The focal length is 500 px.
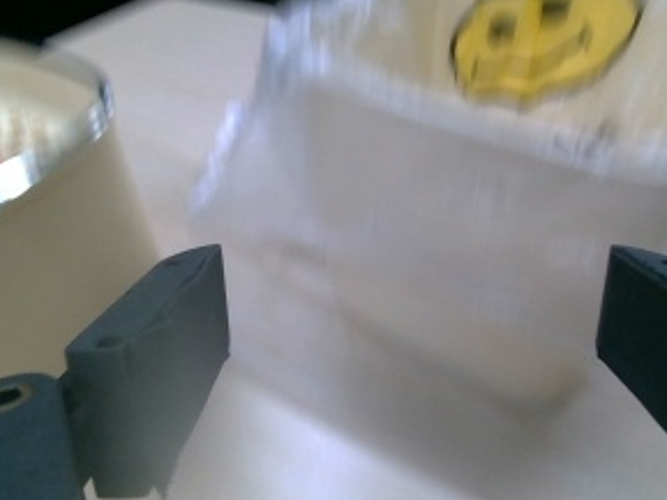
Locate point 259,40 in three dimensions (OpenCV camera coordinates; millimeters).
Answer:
(-86, -250, 599)

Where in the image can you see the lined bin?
(501, 206)

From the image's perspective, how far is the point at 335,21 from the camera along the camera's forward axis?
253 mm

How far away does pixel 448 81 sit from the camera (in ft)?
0.962

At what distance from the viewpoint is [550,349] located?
272mm

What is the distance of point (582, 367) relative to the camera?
0.264 meters

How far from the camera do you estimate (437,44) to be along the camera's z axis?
11.14 inches

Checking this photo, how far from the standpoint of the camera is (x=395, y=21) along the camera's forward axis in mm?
270

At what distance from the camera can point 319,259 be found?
338 millimetres

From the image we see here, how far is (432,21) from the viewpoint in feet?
0.901

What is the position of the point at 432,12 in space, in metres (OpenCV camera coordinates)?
(0.055, -0.132, 0.271)
